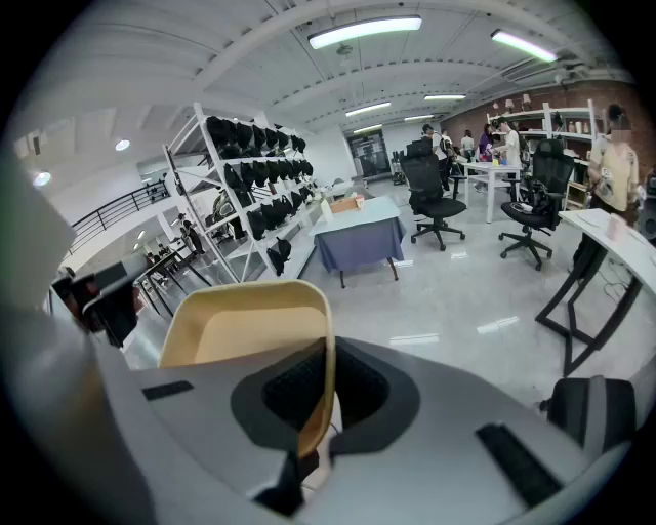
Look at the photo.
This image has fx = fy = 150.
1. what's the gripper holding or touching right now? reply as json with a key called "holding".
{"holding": "yellowish tray"}
2. Let me know the depth of the surface at (438, 304). Roughly is fine.
4 ft.
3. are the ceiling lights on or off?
the ceiling lights are on.
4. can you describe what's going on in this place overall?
it's a bright indoor workspace with a white ceiling, a shiny pale floor, and several tables and black office chairs. a white rack on the left is filled with rows of black items, and a few people are standing around toward the back and right. the gripper is in the foreground.
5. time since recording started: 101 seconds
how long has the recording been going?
101 seconds
